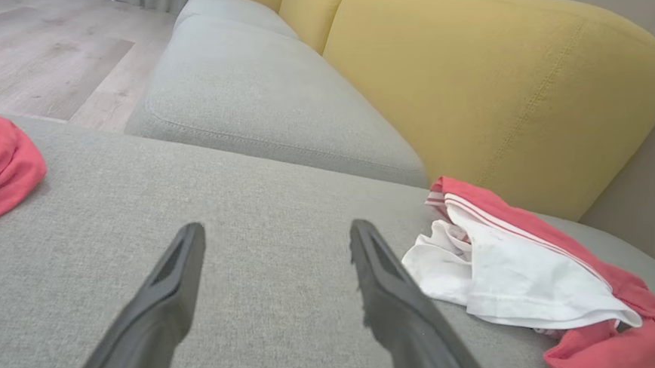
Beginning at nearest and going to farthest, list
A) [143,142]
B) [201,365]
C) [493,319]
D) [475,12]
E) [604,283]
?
[201,365], [493,319], [604,283], [143,142], [475,12]

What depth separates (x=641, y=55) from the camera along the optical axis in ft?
2.13

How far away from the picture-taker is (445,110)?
2.667 feet

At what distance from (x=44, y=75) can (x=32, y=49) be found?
0.34 metres

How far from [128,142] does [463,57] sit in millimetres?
671

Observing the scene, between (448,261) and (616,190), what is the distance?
2.144ft

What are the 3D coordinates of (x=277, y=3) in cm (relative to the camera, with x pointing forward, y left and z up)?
(261.7, 35.7, 127.5)

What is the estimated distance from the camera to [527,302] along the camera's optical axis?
0.996 feet

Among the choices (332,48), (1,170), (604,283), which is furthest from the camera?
(332,48)

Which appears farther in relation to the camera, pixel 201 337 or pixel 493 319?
pixel 493 319

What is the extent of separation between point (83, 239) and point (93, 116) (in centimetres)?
115.7

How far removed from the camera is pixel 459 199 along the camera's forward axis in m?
0.37

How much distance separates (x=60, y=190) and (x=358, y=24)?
4.046ft

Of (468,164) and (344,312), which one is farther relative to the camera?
(468,164)

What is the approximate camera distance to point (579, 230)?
0.63m

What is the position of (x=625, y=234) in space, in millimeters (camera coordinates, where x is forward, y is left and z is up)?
(771, -573, -98)

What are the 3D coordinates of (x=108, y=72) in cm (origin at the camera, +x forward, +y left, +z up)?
(154.2, 97.7, 50.4)

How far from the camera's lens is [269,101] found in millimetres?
684

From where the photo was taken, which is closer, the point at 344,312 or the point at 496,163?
the point at 344,312

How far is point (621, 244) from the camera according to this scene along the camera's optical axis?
0.64 meters

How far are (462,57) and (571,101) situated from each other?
229mm

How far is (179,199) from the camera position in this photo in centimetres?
30.5

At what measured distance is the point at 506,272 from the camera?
313 mm
